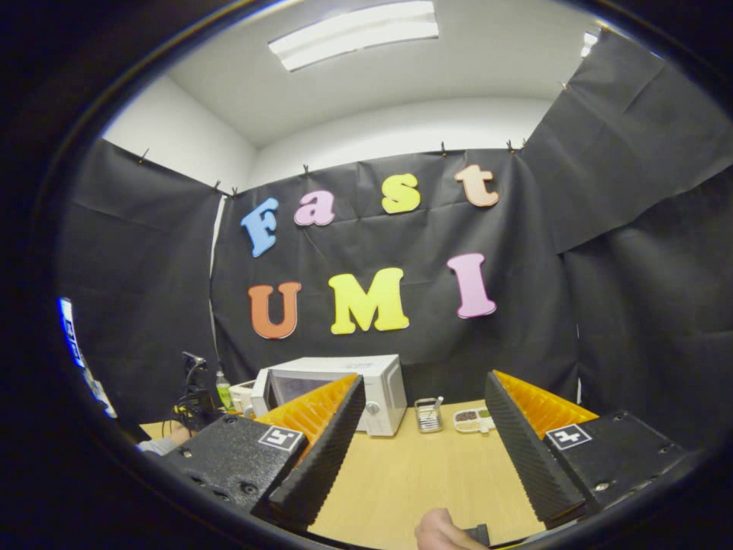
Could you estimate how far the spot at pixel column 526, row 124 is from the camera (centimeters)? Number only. 129.9
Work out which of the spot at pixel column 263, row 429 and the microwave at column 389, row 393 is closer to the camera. spot at pixel column 263, row 429
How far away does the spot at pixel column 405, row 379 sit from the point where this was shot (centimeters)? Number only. 93.2
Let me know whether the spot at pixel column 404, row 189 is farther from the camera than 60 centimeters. Yep
